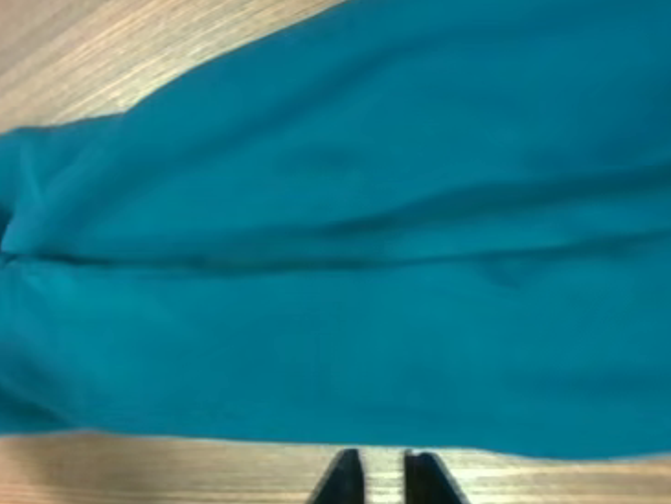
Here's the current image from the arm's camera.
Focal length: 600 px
distance from the surface at <493, 181> to the surface at <550, 68> is roughly 4.6 cm
In camera coordinates, the surface at <238, 91> has a depth of 28.5 cm.
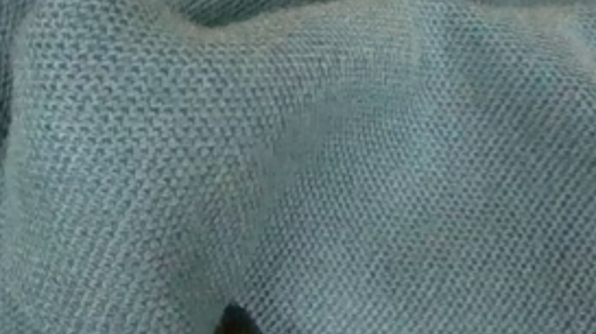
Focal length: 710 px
distance from the surface at <114, 330> to the surface at <553, 29> is roughly 8.8 cm
In camera coordinates, the surface at <317, 138> has a depth of 11.1 cm.
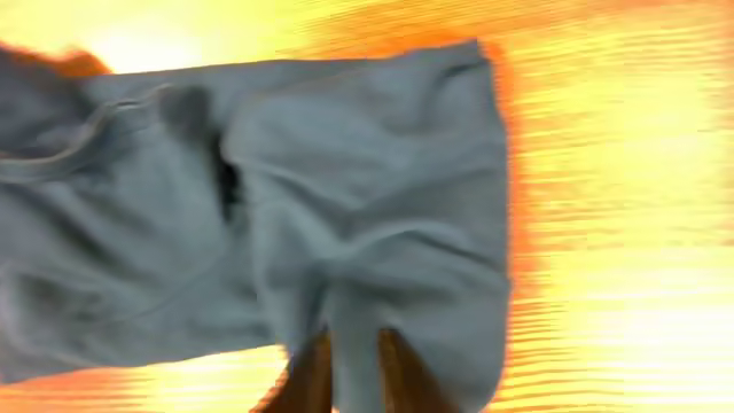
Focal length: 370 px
distance from the surface at <647, 129> to the surface at <713, 388> is roughly 17.4 cm
In camera coordinates, the surface at <613, 209> has a depth of 22.7 cm.
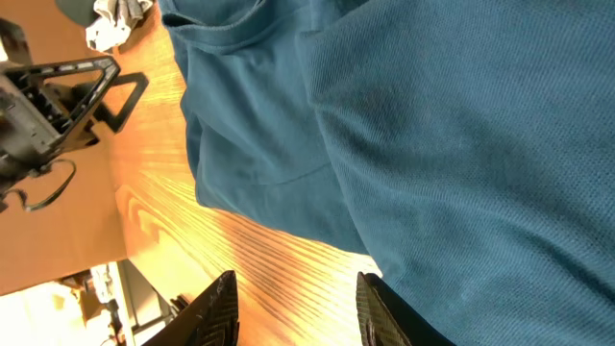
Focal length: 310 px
distance from the surface at <296, 202> to the surface at <48, 295> is roughly 221.9 cm
In camera coordinates, the surface at <48, 295> has a depth of 177.6 cm.
